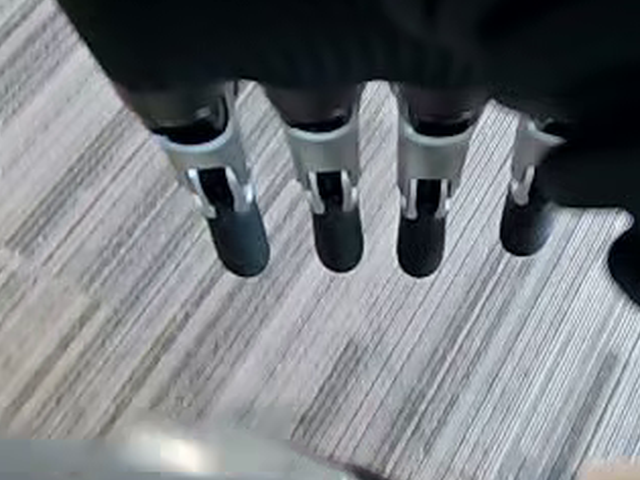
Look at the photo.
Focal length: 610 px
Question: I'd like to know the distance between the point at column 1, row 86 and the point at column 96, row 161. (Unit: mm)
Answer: 124 mm.

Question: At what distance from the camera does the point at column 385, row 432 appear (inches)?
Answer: 21.6 in.

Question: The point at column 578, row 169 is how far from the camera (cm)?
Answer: 6.8 cm.

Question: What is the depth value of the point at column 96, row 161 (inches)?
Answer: 25.1 in.

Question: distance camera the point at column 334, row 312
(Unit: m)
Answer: 0.586 m.

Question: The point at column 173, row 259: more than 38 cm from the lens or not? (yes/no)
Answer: Yes.

